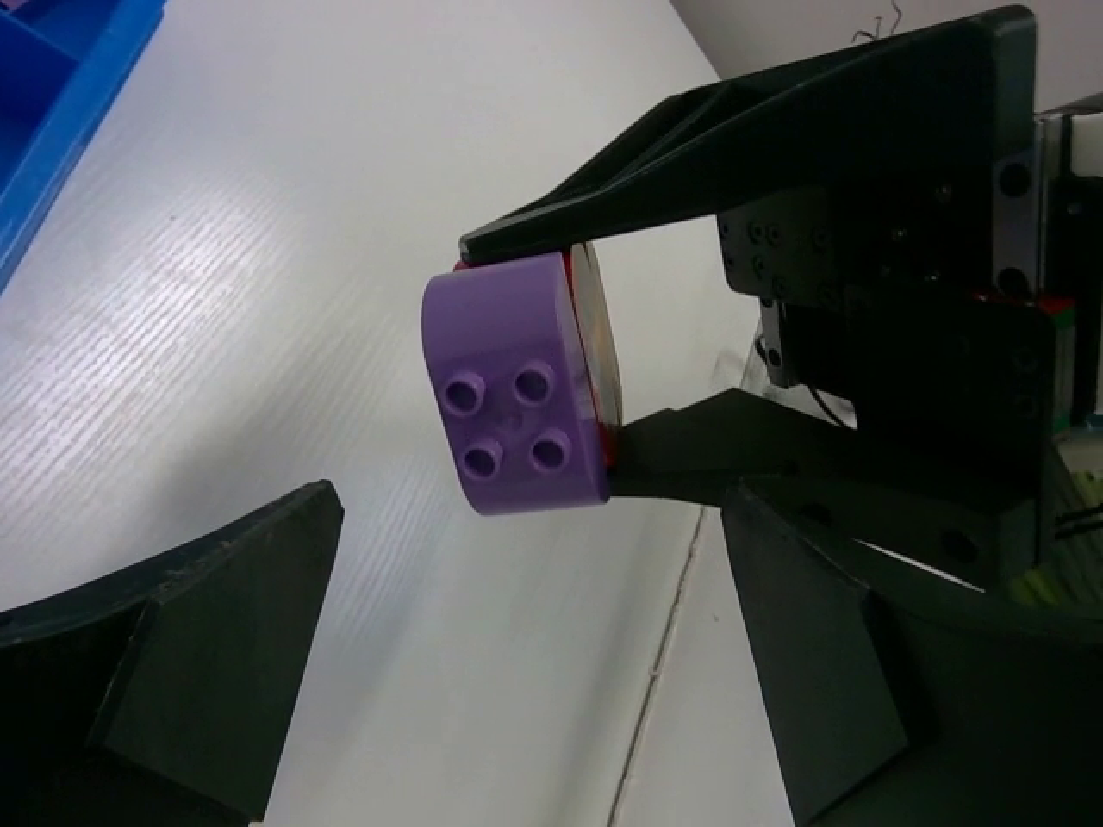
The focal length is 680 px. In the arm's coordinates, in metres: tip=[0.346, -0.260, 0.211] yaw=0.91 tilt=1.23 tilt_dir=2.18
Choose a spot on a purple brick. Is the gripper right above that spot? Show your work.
Purple brick: at (500, 328)
Spot straight below the gripper: (484, 505)
Offset right in the picture: about -0.012 m, after correcting for the viewing angle (in raw pixels, the point is right of the landing spot)
Offset up in the picture: about 0.035 m
Picture right, in the arm's axes = (cos(yaw), sin(yaw)) = (cos(0.91), sin(0.91)) = (0.614, 0.790)
Picture up, in the arm's axes = (-sin(yaw), cos(yaw)) = (-0.790, 0.614)
Move = offset right * picture right + offset up * picture up = -0.012 * (0.614, 0.790) + 0.035 * (-0.790, 0.614) = (-0.035, 0.012) m
Target = tip + move = (0.346, -0.260) + (-0.035, 0.012) = (0.311, -0.248) m
Distance to move = sqrt((-0.035)^2 + 0.012^2) = 0.037 m
Lined up (within 0.02 m)? 0.037 >= 0.02, so no
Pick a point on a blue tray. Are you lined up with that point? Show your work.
Blue tray: at (74, 35)
Spot straight below the gripper: (484, 505)
Offset right in the picture: about -0.095 m
Offset up in the picture: about 0.207 m
Picture right, in the arm's axes = (cos(yaw), sin(yaw)) = (cos(0.91), sin(0.91)) = (0.614, 0.790)
Picture up, in the arm's axes = (-sin(yaw), cos(yaw)) = (-0.790, 0.614)
Move = offset right * picture right + offset up * picture up = -0.095 * (0.614, 0.790) + 0.207 * (-0.790, 0.614) = (-0.222, 0.052) m
Target = tip + move = (0.346, -0.260) + (-0.222, 0.052) = (0.124, -0.208) m
Distance to move = sqrt((-0.222)^2 + 0.052^2) = 0.228 m
Lined up (within 0.02 m)? 0.228 >= 0.02, so no
